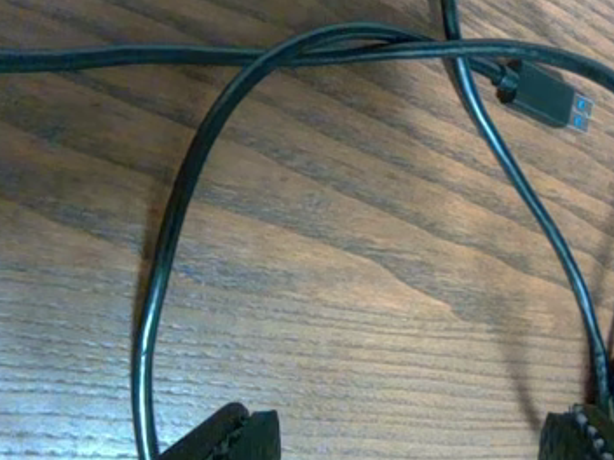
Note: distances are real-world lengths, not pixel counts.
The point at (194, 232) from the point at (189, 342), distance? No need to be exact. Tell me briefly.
I get 3 centimetres.
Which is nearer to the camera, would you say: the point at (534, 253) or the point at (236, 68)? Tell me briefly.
The closer one is the point at (236, 68).
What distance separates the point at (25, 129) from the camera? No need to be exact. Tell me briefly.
It's about 14 centimetres away.
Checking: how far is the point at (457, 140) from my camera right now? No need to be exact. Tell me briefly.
It's about 17 centimetres away.
